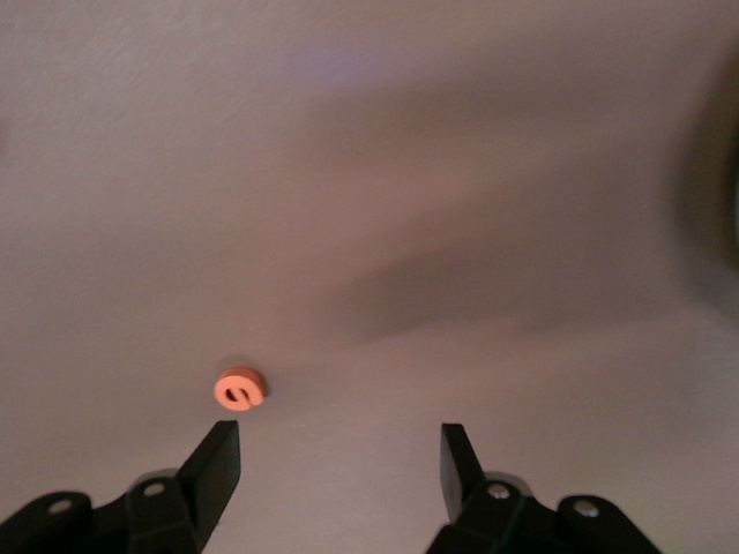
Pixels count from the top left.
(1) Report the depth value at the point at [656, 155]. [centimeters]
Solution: 20.3 cm, roughly.
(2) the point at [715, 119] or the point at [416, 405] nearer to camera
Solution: The point at [715, 119], I think.
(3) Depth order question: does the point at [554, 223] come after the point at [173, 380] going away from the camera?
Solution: no
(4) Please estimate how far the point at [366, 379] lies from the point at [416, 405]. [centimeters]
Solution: I'd say 3.6 cm.
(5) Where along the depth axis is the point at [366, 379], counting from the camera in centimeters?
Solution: The depth is 25.7 cm.
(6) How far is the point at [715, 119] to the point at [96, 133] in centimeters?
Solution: Just about 27.4 cm.
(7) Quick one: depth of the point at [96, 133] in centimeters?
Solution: About 19.5 cm.
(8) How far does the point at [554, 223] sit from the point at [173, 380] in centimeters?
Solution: About 22.3 cm, straight-line.
